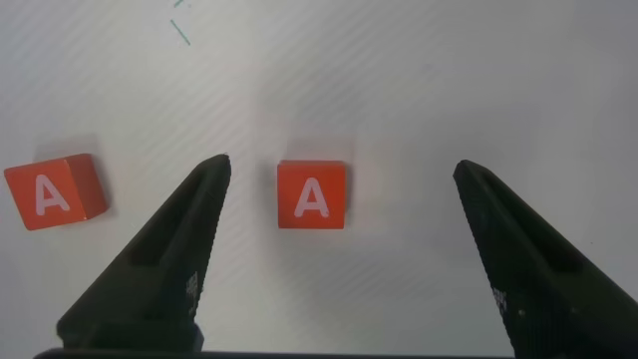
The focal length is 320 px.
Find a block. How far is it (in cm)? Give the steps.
Pixel: (54, 185)
Endpoints: (50, 161), (62, 223)
Apparent span = sqrt((62 - 50)^2 + (223 - 161)^2) = 63 px
True span ≈ 2.8 cm
Depth = focal length * true span / apparent span = 320 * 2.8 / 63 = 14.2 cm
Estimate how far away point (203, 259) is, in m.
0.103
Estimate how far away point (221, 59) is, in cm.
14.0
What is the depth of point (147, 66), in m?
0.140
